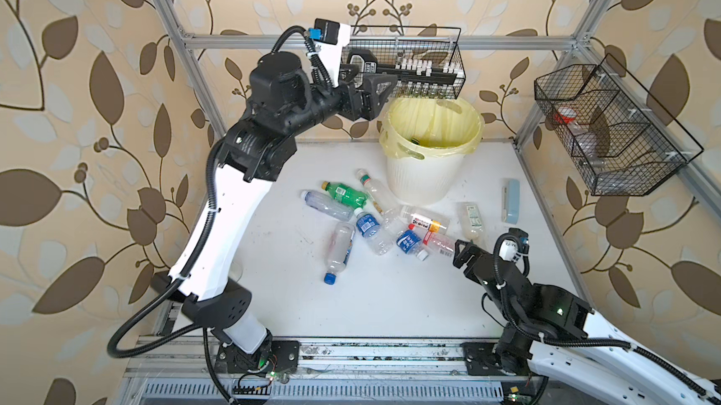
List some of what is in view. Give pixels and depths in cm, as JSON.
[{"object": "yellow bin liner bag", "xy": [420, 128], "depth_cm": 106.0}, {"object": "clear bottle green red neck", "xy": [377, 194], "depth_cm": 102.6}, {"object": "white ribbed waste bin", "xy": [423, 182], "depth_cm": 92.9}]
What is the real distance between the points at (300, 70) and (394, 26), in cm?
62.5
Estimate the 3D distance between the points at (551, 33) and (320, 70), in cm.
84.6
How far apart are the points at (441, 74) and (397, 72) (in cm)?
12.0
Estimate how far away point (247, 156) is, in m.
0.402
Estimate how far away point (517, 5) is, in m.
0.861
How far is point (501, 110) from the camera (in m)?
1.147
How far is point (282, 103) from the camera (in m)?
0.409
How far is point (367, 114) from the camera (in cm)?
48.1
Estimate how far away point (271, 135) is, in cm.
41.3
